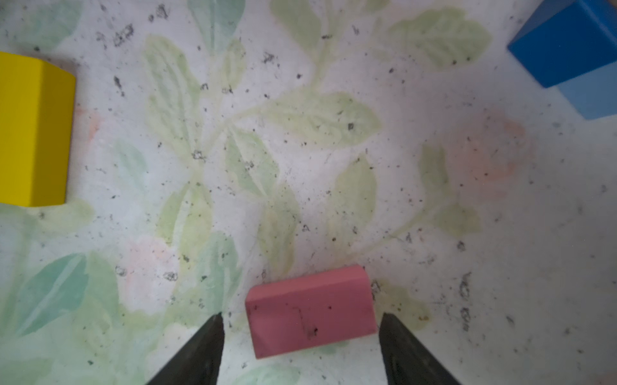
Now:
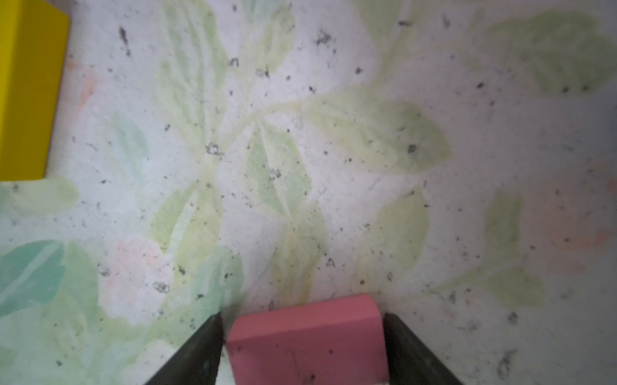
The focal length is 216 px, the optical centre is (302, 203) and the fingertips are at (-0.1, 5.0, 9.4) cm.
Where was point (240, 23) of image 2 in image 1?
[205, 57]
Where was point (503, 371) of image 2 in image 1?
[464, 293]
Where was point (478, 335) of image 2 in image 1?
[437, 265]
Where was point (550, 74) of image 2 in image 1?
[440, 53]
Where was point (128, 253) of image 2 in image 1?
[140, 252]
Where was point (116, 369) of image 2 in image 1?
[140, 357]
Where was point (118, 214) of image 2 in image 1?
[128, 221]
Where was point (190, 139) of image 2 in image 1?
[179, 151]
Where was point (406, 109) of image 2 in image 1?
[340, 98]
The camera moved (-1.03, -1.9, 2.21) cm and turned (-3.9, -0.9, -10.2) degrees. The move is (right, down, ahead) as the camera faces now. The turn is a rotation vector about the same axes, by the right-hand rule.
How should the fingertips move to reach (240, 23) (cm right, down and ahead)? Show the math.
Same point in image 1: (205, 57)
Lens distortion: small
Without the rotation = (205, 57) rotated by (3.9, 0.9, 10.2) degrees = (234, 20)
Disparity in x = 234 - 240 = -6 px, too small to triangulate
Depth by eye ≈ 8.1 cm
Right of the camera ≈ -2.3 cm
Down from the camera ≈ -6.3 cm
Offset = (right, down, depth) - fingertips = (-2.3, -6.3, 8.1) - (-0.1, 5.0, 9.4) = (-2.2, -11.3, -1.3) cm
Is that point where the fingertips would close? no
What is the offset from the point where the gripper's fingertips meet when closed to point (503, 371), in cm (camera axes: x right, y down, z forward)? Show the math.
Same point in image 1: (464, 293)
Lens distortion: small
Without the rotation = (464, 293) rotated by (3.9, 0.9, 10.2) degrees = (447, 304)
Disparity in y = 304 - 371 = -67 px
Pixels from centre = 304 - 203 = 101 px
Depth = (focal length · move down - pixels from centre · move ahead) / disparity = (216 · (-1.9) - 101 · 2.21) / (-67) = (-410.4 - 223.21) / (-67) = -633.61 / (-67) = 9.5 cm
Right of the camera ≈ 8.8 cm
Down from the camera ≈ 6.9 cm
Offset = (right, down, depth) - fingertips = (8.8, 6.9, 9.5) - (-0.1, 5.0, 9.4) = (8.9, 1.9, 0.1) cm
Is that point where the fingertips would close? no
